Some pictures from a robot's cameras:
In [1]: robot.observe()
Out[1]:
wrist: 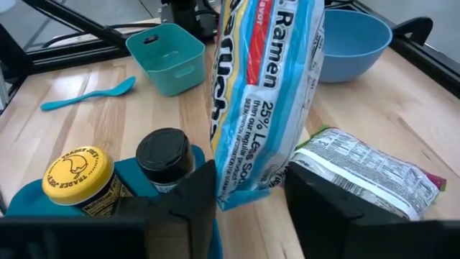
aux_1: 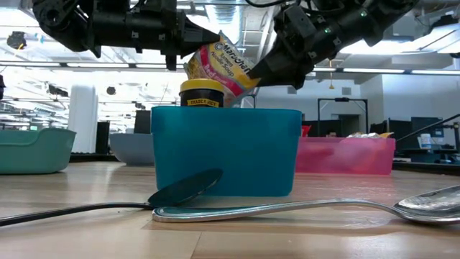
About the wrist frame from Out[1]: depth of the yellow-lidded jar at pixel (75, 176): 17.4 cm
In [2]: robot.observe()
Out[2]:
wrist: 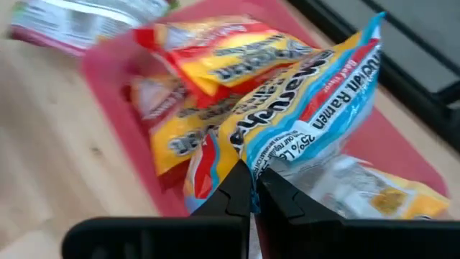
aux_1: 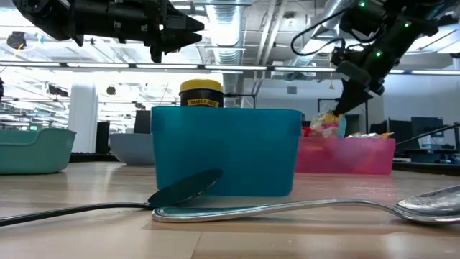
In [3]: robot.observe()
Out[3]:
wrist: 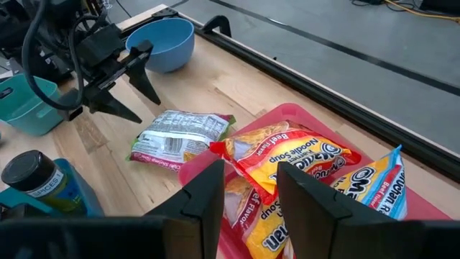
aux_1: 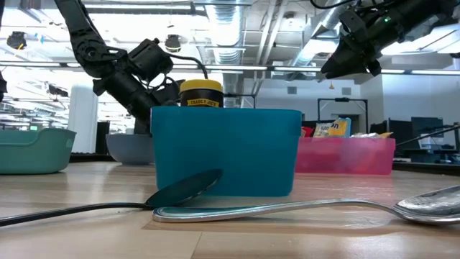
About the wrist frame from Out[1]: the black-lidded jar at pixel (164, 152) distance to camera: 18.7 cm
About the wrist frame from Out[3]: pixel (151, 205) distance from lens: 32.9 cm
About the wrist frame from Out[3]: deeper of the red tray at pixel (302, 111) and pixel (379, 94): Pixel (379, 94)
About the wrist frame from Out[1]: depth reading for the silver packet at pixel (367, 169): 22.6 cm
